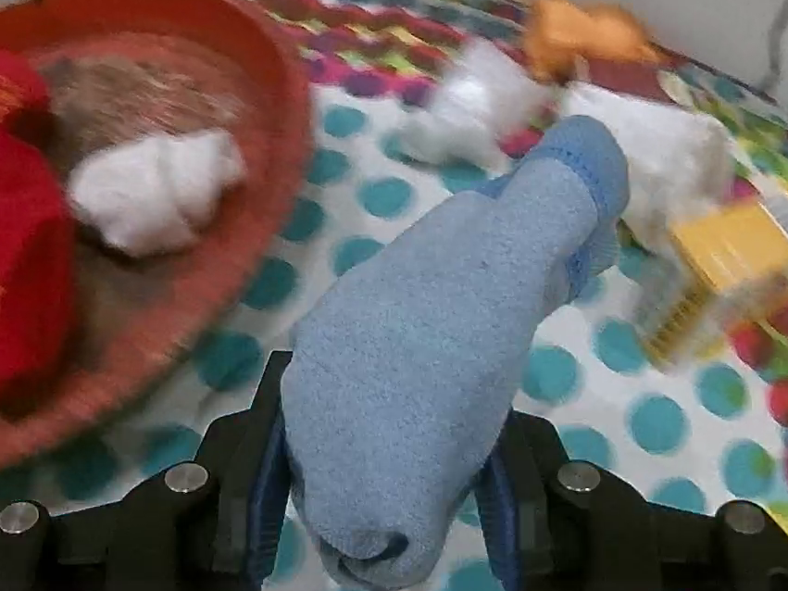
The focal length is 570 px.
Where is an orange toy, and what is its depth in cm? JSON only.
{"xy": [564, 31], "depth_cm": 28.6}
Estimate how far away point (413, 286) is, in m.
0.091
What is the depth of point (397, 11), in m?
0.356
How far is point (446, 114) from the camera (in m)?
0.239
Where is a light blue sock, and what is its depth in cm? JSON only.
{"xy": [405, 374], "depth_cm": 8.2}
